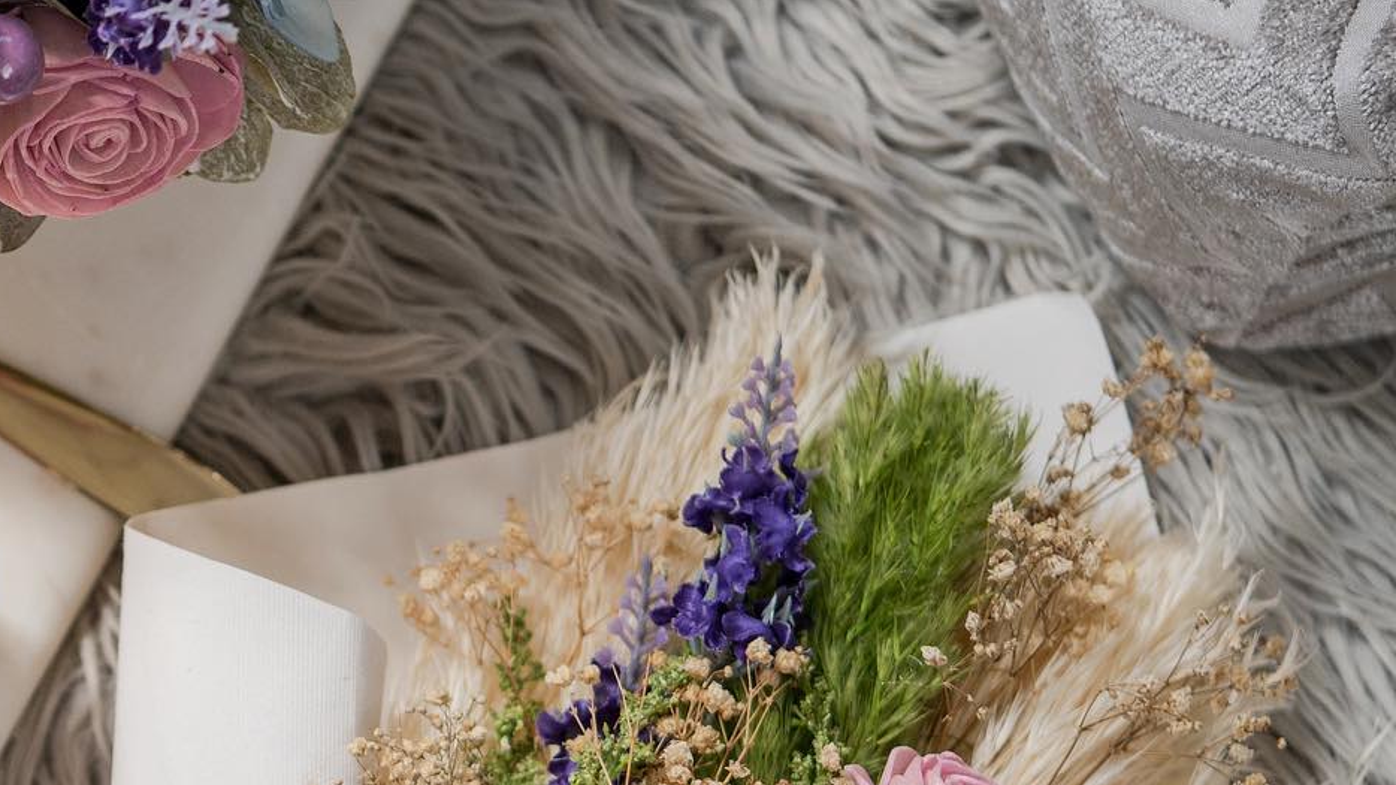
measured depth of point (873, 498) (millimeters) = 545
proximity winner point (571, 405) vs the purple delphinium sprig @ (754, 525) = purple delphinium sprig @ (754, 525)
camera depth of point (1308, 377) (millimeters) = 622
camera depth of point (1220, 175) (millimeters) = 572
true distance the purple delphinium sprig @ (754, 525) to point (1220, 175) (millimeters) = 124
